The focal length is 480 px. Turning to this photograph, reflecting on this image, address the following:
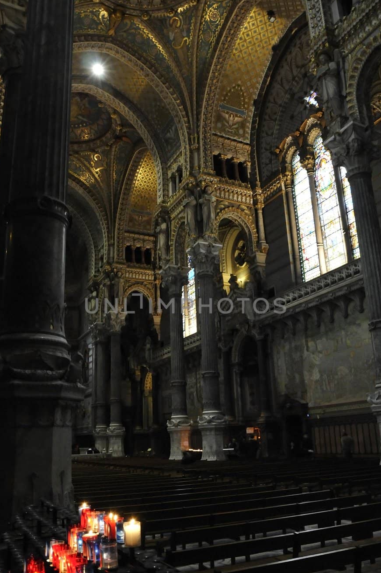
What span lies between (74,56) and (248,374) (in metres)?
13.7

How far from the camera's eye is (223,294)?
20711 mm

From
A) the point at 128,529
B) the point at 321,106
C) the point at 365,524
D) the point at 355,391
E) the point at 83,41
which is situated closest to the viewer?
the point at 128,529

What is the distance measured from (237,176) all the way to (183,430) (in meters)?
9.78

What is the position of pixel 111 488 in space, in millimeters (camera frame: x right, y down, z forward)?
(-1122, 2853, 6628)

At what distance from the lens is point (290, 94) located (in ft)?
60.2

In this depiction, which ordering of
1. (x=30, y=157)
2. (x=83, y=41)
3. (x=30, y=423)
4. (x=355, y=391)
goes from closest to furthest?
(x=30, y=423), (x=30, y=157), (x=355, y=391), (x=83, y=41)

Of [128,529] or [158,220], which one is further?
[158,220]

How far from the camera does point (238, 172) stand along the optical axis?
1895cm

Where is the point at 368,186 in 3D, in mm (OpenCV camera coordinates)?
(3903, -2178, 10572)

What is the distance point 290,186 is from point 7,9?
11.8m

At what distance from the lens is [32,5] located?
6307mm

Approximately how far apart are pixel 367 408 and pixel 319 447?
2.42 meters

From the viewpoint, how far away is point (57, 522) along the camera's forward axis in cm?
328

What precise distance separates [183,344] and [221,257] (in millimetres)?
5821

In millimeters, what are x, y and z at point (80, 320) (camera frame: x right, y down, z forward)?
(-7074, 2188, 30515)

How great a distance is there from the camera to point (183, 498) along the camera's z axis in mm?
5407

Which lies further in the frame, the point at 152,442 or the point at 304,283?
the point at 152,442

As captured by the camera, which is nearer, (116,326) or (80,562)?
(80,562)

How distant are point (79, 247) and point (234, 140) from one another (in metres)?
14.9

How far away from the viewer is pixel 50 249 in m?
5.07

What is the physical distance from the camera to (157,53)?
1742 cm

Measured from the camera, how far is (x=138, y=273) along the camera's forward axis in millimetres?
25207
